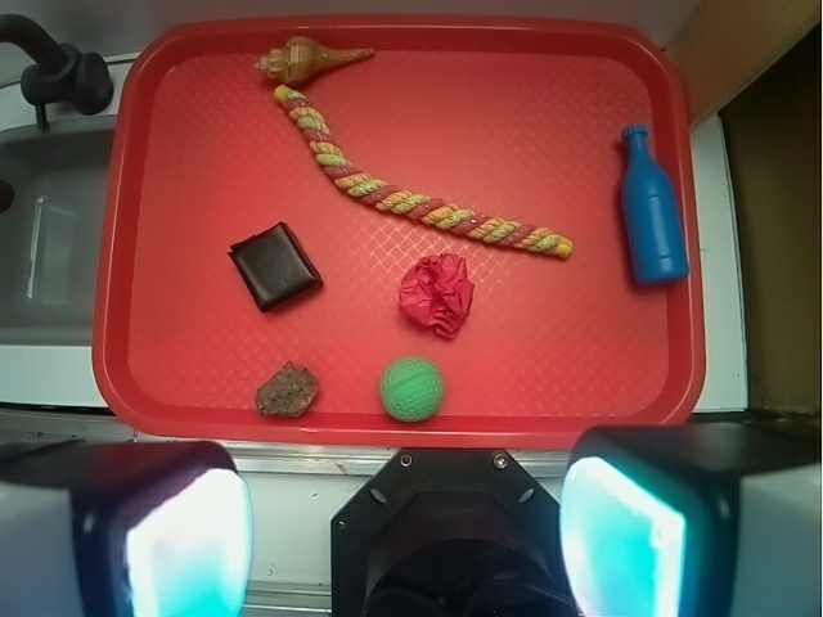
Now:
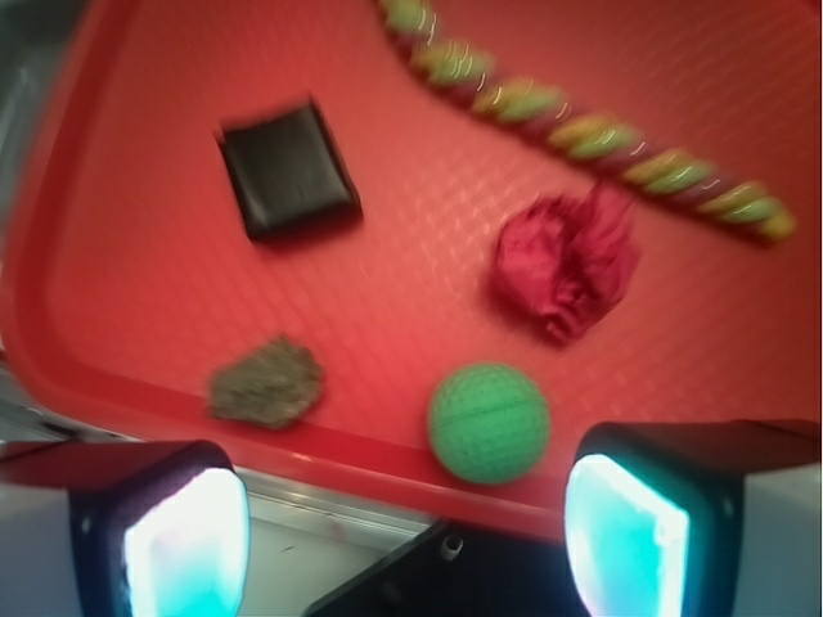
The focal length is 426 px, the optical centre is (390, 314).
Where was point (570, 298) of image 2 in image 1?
[442, 315]
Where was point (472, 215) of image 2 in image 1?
[386, 273]
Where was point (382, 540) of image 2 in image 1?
[368, 468]
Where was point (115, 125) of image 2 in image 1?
[156, 250]
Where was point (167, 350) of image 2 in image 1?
[220, 383]
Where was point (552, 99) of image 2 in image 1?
[420, 198]
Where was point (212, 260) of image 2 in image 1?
[238, 325]
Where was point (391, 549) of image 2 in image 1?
[374, 472]
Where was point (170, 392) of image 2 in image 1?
[226, 408]
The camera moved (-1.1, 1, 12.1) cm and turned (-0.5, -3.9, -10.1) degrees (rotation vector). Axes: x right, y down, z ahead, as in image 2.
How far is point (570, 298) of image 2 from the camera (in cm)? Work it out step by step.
Match in image 1: (442, 315)
Lens distortion: small
Without the rotation = (442, 315) rotated by (0.5, 3.9, 10.1) degrees = (471, 323)
Shift in x = 471 - 570 = -99 px
Pixels from centre = 471 - 390 = 81 px
Depth = (focal length * move right - pixels from centre * move ahead) / shift = (426 * (-1.1) - 81 * 12.1) / (-99) = (-468.6 - 980.1) / (-99) = -1448.7 / (-99) = 14.6 cm
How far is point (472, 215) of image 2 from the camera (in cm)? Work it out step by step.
Match in image 1: (386, 273)
Lens distortion: small
Without the rotation = (386, 273) rotated by (0.5, 3.9, 10.1) degrees = (422, 272)
Shift in y = 272 - 215 = 57 px
Pixels from centre = 272 - 314 = -42 px
Depth = (focal length * move down - pixels from centre * move ahead) / shift = (426 * 1 - (-42) * 12.1) / 57 = (426 - (-508.2)) / 57 = 934.2 / 57 = 16.4 cm
